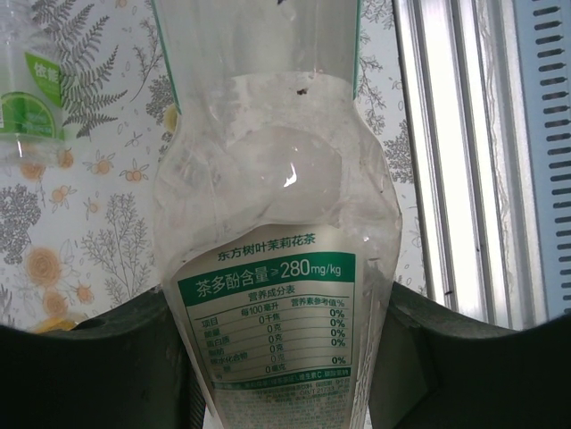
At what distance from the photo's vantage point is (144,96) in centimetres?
33.2

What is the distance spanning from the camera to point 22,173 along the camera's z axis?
360mm

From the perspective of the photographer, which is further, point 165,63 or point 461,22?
point 165,63

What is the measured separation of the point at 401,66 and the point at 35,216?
1.268 feet

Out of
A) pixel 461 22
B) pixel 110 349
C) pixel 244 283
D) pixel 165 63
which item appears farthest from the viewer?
pixel 165 63

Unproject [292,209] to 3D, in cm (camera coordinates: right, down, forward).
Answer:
(0.2, -0.1, 7.4)

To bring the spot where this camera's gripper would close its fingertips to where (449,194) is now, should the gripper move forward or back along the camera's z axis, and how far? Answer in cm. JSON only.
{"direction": "forward", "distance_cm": 14.8}

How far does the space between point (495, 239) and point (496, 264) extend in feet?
0.073

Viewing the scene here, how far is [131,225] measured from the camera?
344 mm

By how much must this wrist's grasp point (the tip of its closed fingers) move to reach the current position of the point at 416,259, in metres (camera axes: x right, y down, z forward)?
(0.116, 0.020, 0.155)

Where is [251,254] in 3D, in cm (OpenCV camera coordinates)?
(-0.7, 0.8, 7.6)

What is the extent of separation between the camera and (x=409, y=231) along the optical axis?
0.304 m

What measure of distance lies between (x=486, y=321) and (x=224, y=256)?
0.307 meters

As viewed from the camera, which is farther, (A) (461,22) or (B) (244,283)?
(A) (461,22)

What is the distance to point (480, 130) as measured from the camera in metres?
0.289

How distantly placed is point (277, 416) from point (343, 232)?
58 millimetres

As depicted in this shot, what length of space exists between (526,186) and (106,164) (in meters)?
0.381

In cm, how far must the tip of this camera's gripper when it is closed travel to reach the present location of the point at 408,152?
19.7

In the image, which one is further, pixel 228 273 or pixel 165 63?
pixel 165 63

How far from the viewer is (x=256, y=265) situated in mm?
78

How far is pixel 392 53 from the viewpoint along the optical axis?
29.4 cm

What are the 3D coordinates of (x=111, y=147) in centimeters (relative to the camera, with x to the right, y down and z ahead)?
(-16.8, -6.7, 34.2)

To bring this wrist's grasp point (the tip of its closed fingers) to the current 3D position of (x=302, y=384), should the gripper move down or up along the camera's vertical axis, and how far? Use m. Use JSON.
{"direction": "down", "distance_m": 0.027}

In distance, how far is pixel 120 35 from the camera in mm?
331

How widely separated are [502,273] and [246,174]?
301 mm

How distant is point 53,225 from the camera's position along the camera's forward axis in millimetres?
358

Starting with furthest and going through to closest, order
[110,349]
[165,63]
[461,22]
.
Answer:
1. [165,63]
2. [461,22]
3. [110,349]
